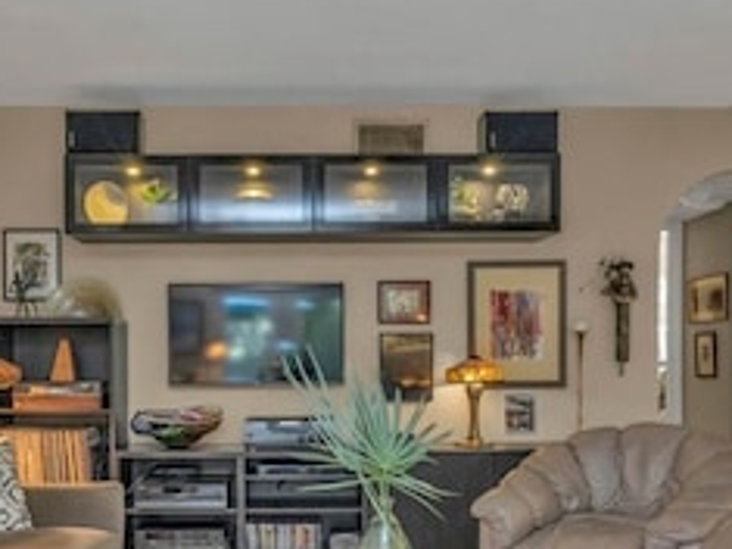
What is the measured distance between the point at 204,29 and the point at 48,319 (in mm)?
1663

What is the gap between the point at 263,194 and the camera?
4545 mm

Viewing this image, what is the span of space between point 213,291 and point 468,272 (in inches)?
57.8

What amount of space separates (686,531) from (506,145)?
2552mm

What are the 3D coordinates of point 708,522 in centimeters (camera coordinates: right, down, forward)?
(115, 86, 288)

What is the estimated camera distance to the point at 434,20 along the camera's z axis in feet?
12.4

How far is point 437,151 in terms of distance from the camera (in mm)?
4927

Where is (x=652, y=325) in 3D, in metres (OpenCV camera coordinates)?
(1.61, 0.34, 5.00)

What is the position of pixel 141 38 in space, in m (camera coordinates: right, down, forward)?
(-1.01, -1.00, 3.82)

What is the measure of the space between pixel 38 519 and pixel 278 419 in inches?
67.0

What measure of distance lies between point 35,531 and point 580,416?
10.4 feet

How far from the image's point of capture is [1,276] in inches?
180

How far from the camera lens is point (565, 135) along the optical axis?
5.11 meters

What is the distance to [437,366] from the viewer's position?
4.85 meters

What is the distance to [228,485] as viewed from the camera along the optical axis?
4323mm

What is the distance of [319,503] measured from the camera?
4.38 m

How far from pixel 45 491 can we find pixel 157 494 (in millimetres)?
1069

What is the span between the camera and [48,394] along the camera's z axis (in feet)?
13.7
